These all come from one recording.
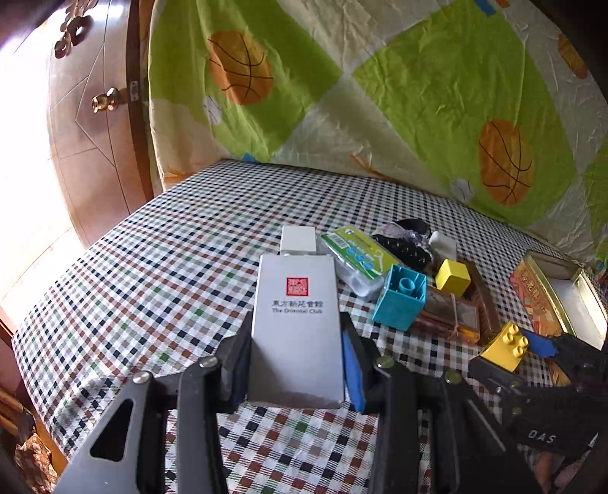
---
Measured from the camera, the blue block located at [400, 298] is 154 millimeters away.
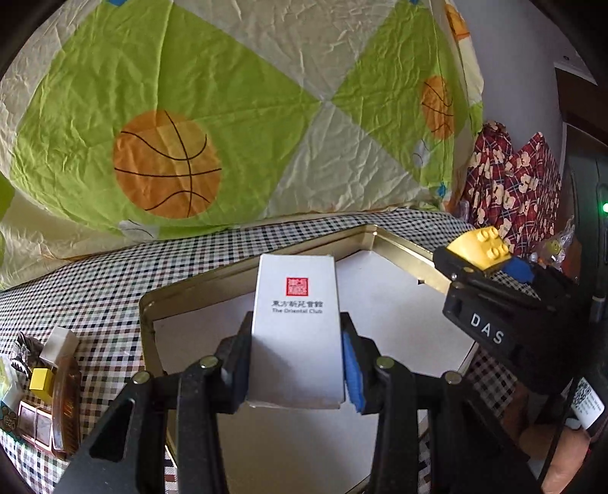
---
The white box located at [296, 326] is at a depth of 102 millimeters.
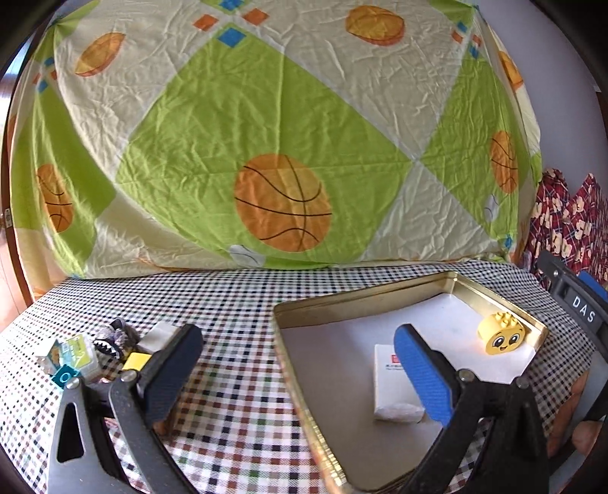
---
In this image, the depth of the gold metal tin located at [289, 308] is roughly 245 millimeters.
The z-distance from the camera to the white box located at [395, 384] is 154 millimeters.
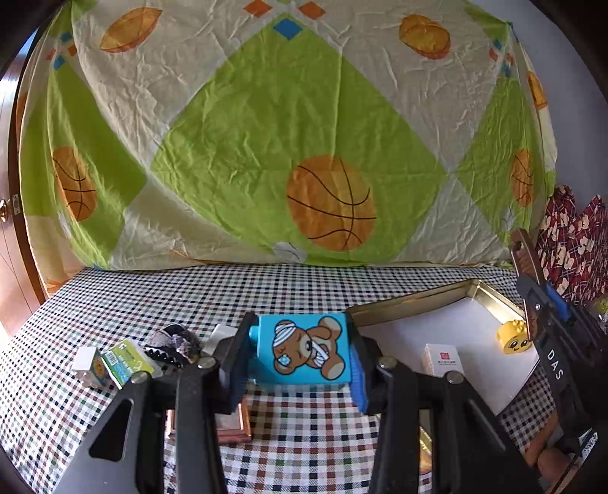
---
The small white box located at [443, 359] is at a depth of 200 millimeters.
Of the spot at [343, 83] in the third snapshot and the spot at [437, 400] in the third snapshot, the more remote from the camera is the spot at [343, 83] in the third snapshot.
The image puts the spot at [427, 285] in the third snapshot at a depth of 304 millimeters.
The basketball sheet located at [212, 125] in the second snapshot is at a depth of 260 millimeters.
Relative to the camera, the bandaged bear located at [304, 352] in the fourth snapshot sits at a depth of 91 millimeters.
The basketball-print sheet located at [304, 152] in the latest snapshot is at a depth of 329 millimeters.
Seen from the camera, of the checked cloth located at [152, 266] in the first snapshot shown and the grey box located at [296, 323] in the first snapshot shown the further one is the checked cloth.
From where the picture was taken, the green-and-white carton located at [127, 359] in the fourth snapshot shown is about 186 millimeters away.
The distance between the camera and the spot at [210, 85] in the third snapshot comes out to 276 millimeters.
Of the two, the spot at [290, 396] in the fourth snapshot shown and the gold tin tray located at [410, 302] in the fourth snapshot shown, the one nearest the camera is the spot at [290, 396] in the fourth snapshot shown.
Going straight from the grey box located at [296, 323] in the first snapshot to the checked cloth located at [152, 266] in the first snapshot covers 195 millimeters.
